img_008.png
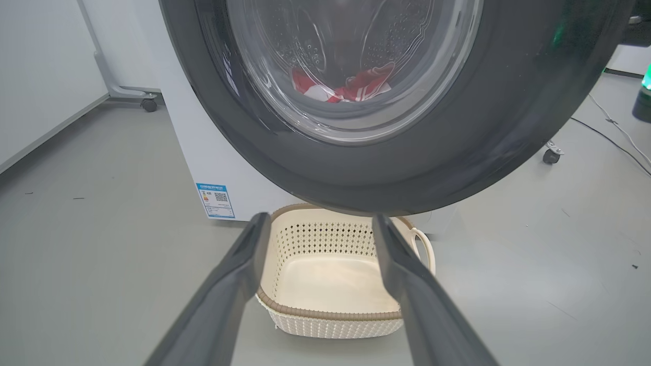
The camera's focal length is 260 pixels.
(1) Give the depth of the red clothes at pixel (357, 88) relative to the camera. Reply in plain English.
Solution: It's roughly 18.2 inches from the lens.
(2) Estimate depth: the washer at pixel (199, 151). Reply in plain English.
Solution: Roughly 19.4 inches from the viewpoint.
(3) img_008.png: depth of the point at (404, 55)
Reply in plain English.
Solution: It's 16.4 inches away.
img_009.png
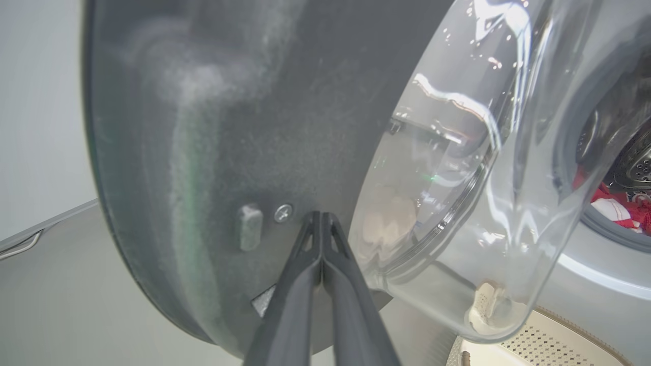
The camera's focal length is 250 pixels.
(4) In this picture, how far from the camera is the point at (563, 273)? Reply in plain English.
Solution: Its depth is about 16.5 inches.
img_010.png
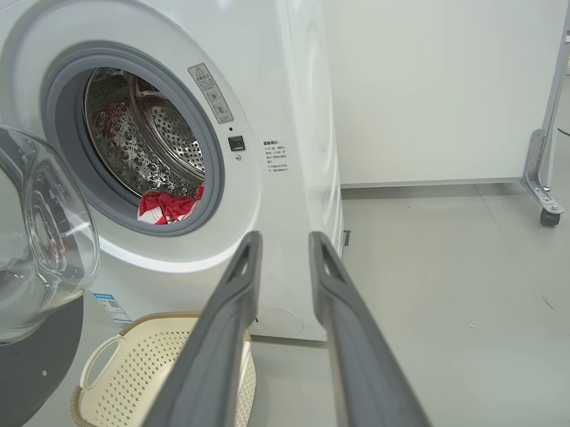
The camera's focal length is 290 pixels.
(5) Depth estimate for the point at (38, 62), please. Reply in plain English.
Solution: I'd say 16.7 inches.
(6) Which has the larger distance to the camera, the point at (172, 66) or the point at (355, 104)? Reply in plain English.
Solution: The point at (355, 104) is deeper.
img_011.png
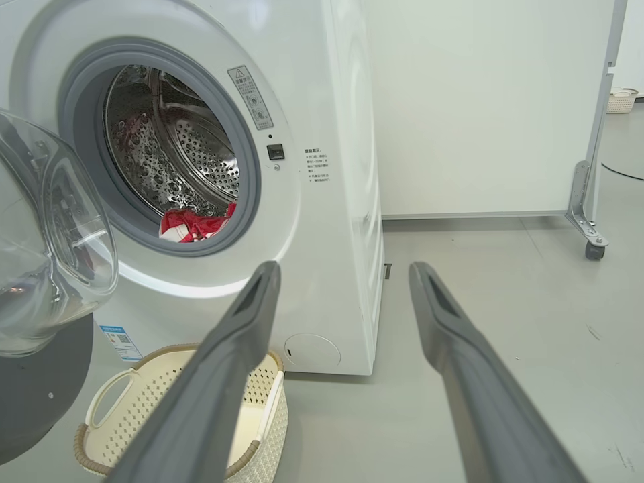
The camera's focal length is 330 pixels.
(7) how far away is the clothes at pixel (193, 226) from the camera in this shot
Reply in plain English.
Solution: The depth is 22.5 inches.
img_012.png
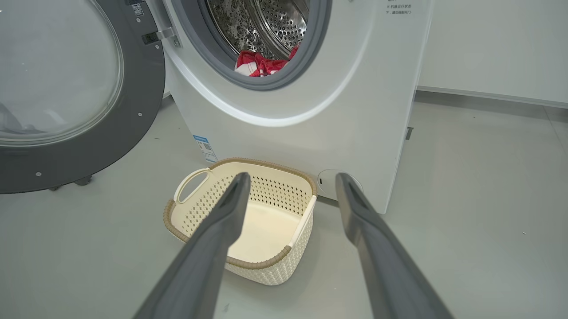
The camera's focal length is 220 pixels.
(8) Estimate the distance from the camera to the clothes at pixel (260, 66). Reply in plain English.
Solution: I'd say 17.2 inches.
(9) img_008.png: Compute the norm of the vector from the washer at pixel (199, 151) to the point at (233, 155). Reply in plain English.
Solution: Around 2.6 inches.
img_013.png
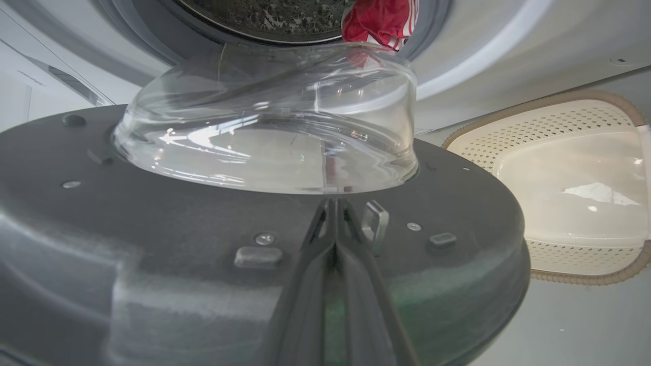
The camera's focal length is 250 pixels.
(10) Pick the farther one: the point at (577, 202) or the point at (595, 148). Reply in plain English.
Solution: The point at (577, 202) is more distant.
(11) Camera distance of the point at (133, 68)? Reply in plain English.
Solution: The camera is 13.1 inches from the point at (133, 68).
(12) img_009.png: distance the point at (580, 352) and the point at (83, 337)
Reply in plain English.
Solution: Around 36.0 inches.
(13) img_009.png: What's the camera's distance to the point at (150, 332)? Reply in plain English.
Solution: 18.9 inches, roughly.
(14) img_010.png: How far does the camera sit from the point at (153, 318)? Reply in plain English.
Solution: Its depth is about 22.7 inches.
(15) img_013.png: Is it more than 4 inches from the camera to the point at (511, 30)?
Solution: Yep.
